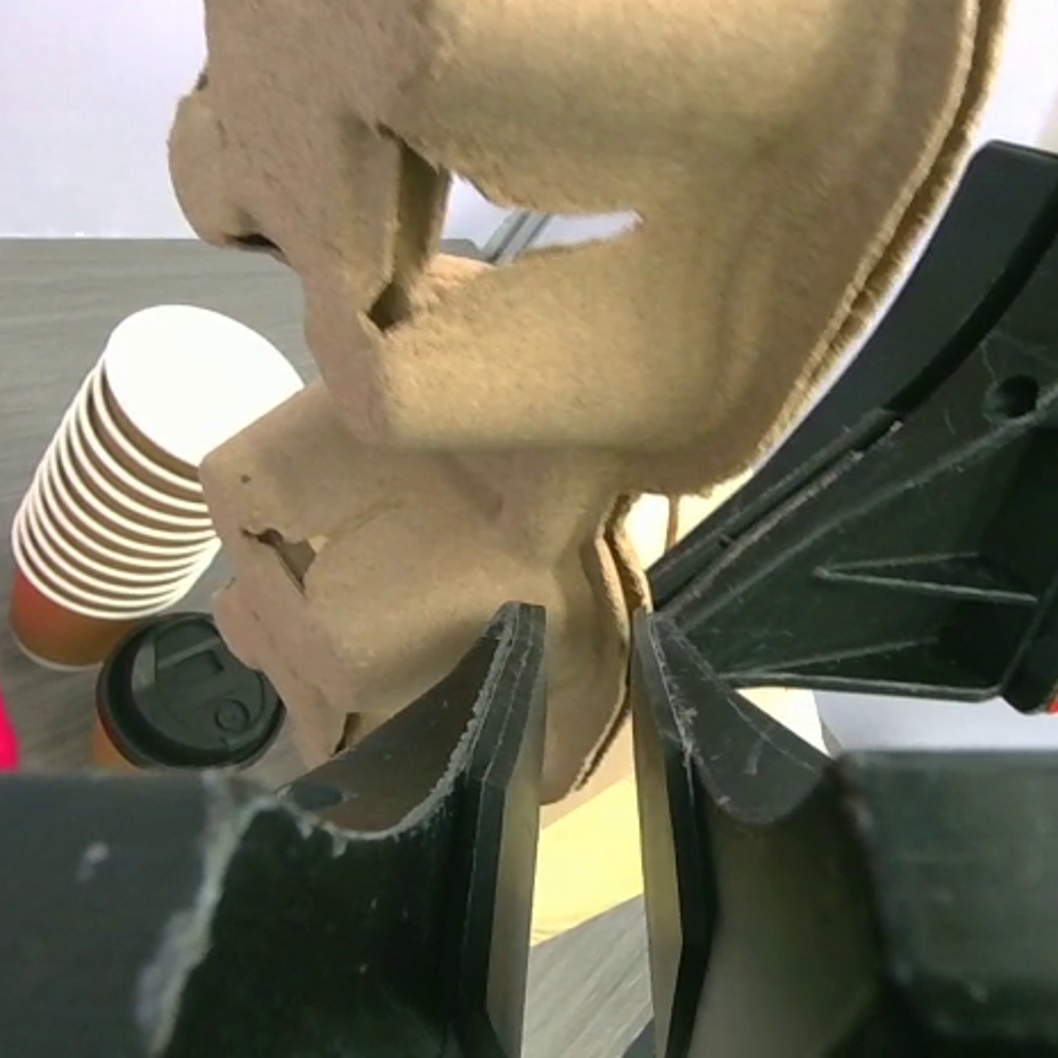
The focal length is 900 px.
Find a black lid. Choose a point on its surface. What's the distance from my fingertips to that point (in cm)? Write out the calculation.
Where the fingertips would meet: pixel (585, 626), depth ≈ 14.9 cm
Black lid: pixel (180, 706), depth ≈ 42.0 cm
Ahead = object depth - fingertip depth = 42.0 - 14.9 = 27.1 cm
Right of the fingertips ≈ -19.7 cm
Down from the fingertips ≈ 7.1 cm
Straight-line distance = √(ahead² + right² + down²) = √(27.1² + (-19.7)² + 7.1²) = 34.2 cm
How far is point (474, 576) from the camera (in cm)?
15.0
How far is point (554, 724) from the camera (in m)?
0.166
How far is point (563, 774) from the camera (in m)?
0.172
